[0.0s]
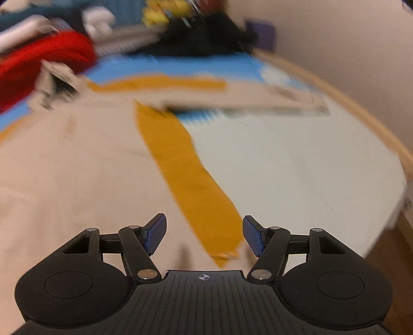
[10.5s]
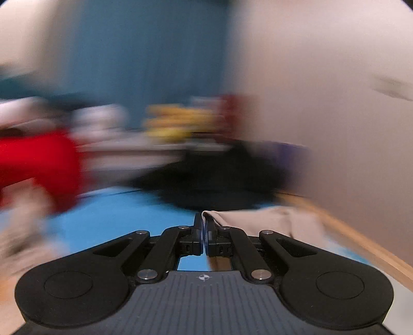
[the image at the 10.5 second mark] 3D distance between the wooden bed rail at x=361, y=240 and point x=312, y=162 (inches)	27
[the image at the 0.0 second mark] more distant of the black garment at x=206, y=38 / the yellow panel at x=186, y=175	black garment
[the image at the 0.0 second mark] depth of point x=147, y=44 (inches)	35
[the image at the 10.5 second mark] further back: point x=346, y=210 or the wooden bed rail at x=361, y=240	point x=346, y=210
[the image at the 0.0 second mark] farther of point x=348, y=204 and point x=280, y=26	point x=280, y=26
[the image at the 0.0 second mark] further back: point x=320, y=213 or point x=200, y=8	point x=200, y=8
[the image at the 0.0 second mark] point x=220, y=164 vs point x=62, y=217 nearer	point x=62, y=217
